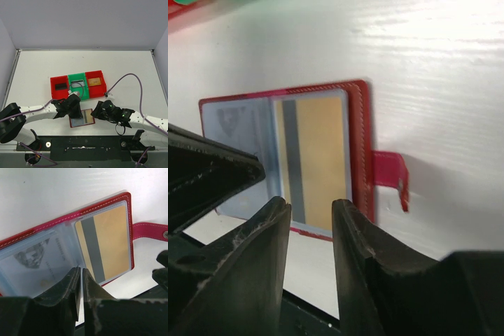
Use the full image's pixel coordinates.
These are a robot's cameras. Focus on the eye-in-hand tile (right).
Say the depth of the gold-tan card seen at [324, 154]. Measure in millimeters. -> 194 millimeters
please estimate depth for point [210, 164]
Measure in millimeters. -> 179 millimeters
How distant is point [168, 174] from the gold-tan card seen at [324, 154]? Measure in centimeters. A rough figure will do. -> 9 centimeters
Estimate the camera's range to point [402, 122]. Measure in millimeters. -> 171 millimeters
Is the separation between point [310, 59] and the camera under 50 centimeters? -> Yes
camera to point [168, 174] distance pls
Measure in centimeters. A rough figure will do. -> 16 centimeters
